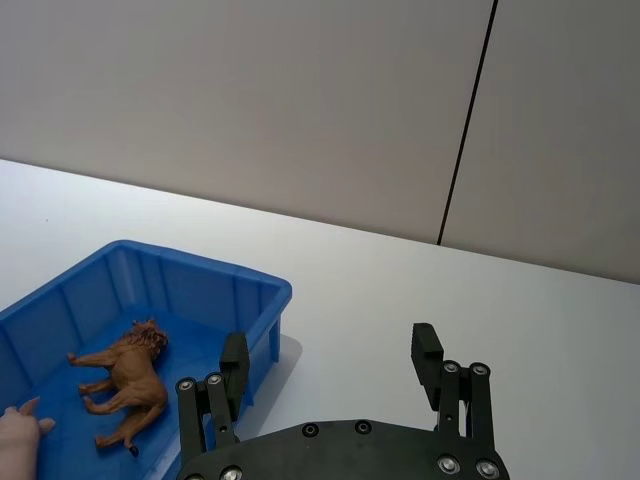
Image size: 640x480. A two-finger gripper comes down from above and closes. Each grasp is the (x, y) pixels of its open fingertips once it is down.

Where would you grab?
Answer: [[70, 419], [174, 370]]

